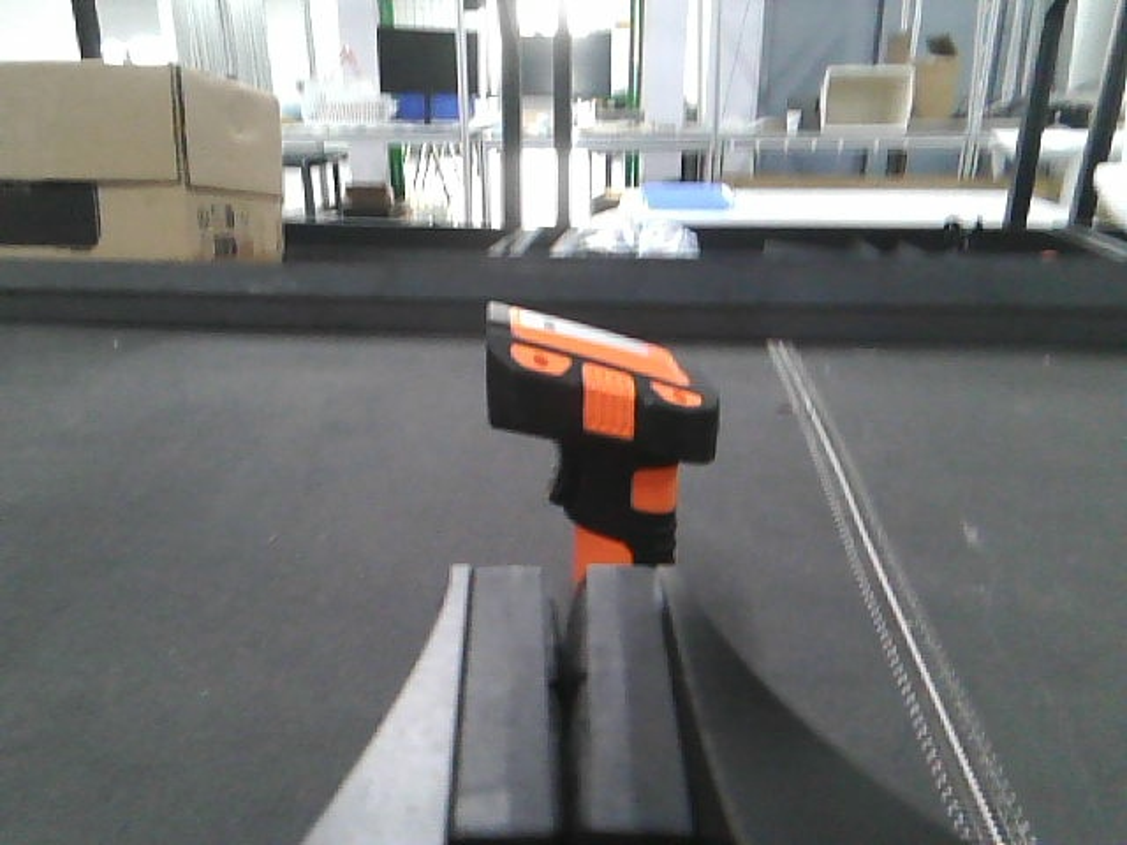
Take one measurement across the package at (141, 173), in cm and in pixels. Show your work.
Actual size ≈ 21.7 cm
Endpoints: (141, 67), (141, 259)
Size in pixels = 259 - 67 = 192 px
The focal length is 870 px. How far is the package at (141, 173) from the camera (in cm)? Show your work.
Distance = focal length * actual size / size in pixels = 870 * 21.7 / 192 = 98.3 cm
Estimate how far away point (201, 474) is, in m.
0.655
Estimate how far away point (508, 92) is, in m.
1.875
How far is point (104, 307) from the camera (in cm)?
103.7
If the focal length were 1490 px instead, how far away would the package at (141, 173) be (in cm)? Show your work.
Distance = focal length * actual size / size in pixels = 1490 * 21.7 / 192 = 168.4 cm
